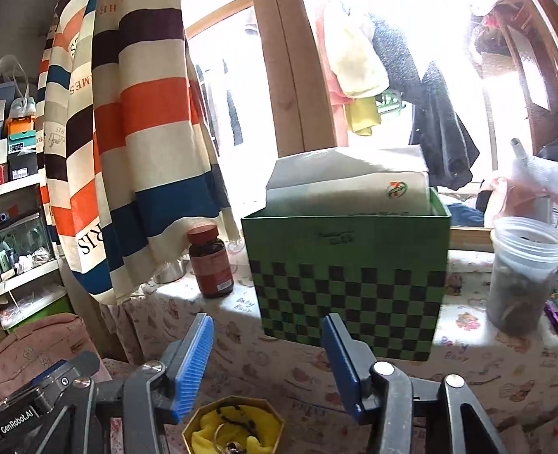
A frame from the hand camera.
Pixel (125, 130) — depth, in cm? The depth is 27.3 centimeters.
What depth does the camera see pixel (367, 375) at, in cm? Looks like 6.9 centimeters.
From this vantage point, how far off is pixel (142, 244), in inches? It's roughly 12.4 inches from the lens.
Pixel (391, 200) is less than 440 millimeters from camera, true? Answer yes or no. yes
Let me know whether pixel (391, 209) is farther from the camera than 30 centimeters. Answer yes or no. no
